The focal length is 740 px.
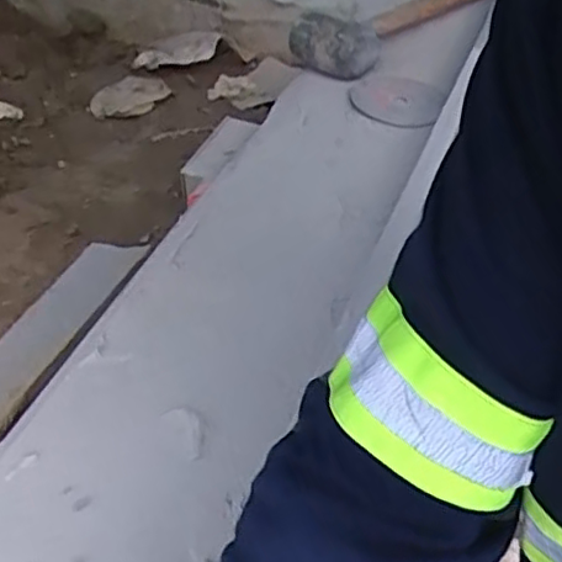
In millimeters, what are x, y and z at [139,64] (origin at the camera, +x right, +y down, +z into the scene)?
(-219, -335, 1143)

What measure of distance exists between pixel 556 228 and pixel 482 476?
0.097 m

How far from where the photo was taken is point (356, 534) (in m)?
0.285

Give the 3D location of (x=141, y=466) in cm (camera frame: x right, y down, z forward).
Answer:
(-8.6, 11.4, 45.6)

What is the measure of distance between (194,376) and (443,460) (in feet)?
0.847

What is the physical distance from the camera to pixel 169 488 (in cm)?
44.3

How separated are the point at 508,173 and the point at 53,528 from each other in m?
0.322

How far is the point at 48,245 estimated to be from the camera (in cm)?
83.0

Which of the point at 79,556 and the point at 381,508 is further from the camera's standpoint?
the point at 79,556

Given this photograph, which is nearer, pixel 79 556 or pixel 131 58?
pixel 79 556

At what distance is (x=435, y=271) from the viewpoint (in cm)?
28.3

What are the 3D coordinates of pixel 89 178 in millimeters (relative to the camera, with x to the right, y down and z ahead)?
(-241, -130, 929)

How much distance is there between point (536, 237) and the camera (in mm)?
246

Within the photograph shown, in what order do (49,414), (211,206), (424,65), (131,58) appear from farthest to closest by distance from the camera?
(131,58) > (424,65) > (211,206) > (49,414)

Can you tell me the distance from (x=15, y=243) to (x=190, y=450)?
1.551 ft

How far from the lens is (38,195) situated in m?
0.902

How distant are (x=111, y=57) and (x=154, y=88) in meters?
0.141

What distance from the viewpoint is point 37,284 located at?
0.783 meters

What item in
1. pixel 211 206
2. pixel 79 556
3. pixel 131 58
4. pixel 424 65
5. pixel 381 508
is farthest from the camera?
pixel 131 58

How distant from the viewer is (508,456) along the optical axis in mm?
271

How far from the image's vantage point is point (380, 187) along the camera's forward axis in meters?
0.688

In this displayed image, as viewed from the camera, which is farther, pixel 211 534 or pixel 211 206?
pixel 211 206

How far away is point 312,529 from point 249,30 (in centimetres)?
93.5
